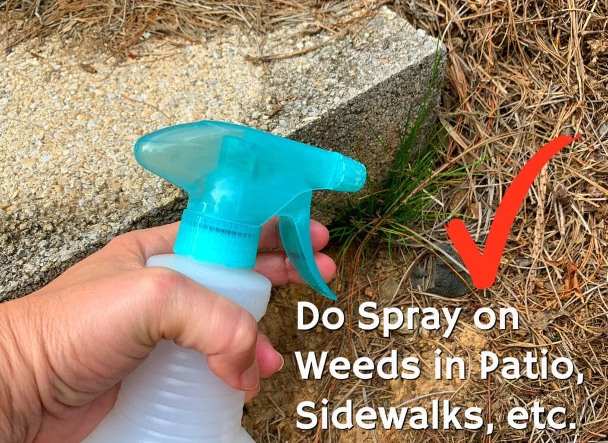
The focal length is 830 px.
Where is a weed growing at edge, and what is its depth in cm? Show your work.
Position in the image: (402, 188)
Edge pixels: (340, 254), (439, 55)
Span in the image = √((439 − 340)² + (254 − 55)²) = 222 px
Physical span ≈ 14.3 cm
Depth = focal length × physical span ÷ span in the image = 830 × 14.3 ÷ 222 = 53.5 cm
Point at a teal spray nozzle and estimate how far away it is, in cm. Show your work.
Position in the image: (246, 190)
Edge pixels: (135, 156), (359, 188)
Span in the image = √((359 − 135)² + (188 − 156)²) = 226 px
Physical span ≈ 10.5 cm
Depth = focal length × physical span ÷ span in the image = 830 × 10.5 ÷ 226 = 38.6 cm
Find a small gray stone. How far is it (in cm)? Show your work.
Position in the image: (443, 276)
Edge pixels: (414, 270), (472, 282)
Span in the image = √((472 − 414)² + (282 − 270)²) = 59 px
Physical span ≈ 3.8 cm
Depth = focal length × physical span ÷ span in the image = 830 × 3.8 ÷ 59 = 53.5 cm
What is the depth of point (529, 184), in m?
0.544
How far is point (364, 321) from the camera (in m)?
0.535
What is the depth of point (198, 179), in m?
0.382
